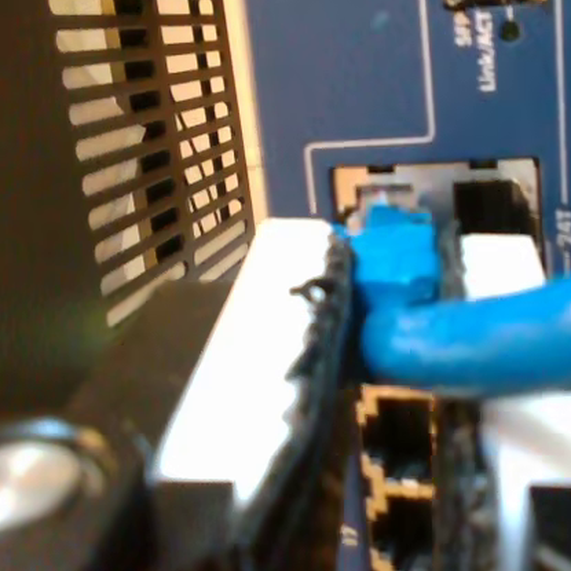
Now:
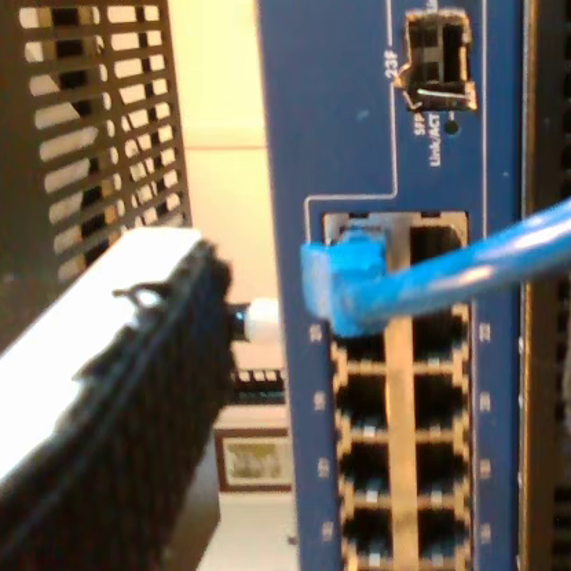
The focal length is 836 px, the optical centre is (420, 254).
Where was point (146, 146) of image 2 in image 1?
[209, 171]
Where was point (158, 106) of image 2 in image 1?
[220, 130]
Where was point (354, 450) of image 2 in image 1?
[391, 507]
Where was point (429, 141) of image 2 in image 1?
[478, 53]
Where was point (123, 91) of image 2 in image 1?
[184, 114]
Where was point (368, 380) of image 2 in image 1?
[404, 408]
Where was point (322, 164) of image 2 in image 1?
[327, 96]
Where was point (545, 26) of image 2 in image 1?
out of view
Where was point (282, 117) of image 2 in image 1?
[269, 30]
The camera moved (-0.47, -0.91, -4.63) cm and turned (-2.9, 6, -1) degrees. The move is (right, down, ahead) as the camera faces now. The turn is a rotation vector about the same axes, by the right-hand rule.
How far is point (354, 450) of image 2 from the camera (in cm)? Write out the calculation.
Same point in image 1: (391, 507)
Lens distortion: small
Corrected for the turn = (391, 507) rotated by (2.9, -6, 1) degrees = (300, 462)
Parallax in x = 300 - 354 = -54 px
Pixels from centre = 300 - 420 = -120 px
Depth = (focal length * move right - pixels from centre * move ahead) / parallax = (836 * (-0.47) - (-120) * (-4.63)) / (-54) = (-392.92 - 555.6) / (-54) = -948.52 / (-54) = 17.6 cm
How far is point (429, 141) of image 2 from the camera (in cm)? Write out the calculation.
Same point in image 1: (478, 53)
Lens distortion: small
Corrected for the turn = (478, 53) rotated by (2.9, -6, 1) degrees = (394, 8)
Parallax in y = 8 - 141 = -133 px
Pixels from centre = 8 - 254 = -246 px
Depth = (focal length * move down - pixels from centre * move ahead) / parallax = (836 * (-0.91) - (-246) * (-4.63)) / (-133) = (-760.76 - 1138.98) / (-133) = -1899.74 / (-133) = 14.3 cm
